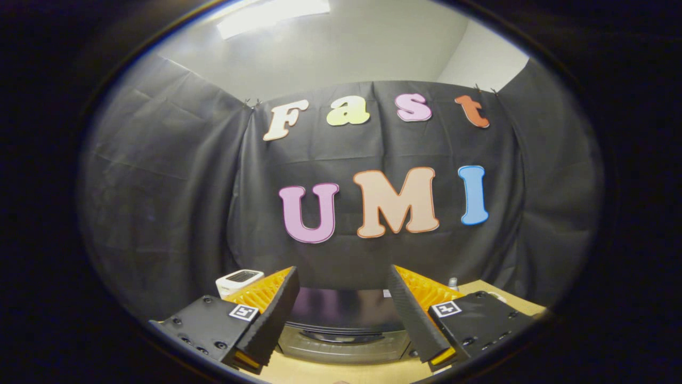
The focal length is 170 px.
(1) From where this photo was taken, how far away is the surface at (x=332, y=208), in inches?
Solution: 28.0 in
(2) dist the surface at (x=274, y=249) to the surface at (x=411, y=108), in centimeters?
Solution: 106.8 cm
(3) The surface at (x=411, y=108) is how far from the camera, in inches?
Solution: 29.9 in
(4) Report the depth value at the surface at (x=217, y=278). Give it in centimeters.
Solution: 65.8 cm
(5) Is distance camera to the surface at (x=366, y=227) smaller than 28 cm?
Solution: Nope
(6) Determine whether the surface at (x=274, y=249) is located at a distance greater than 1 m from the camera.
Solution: Nope
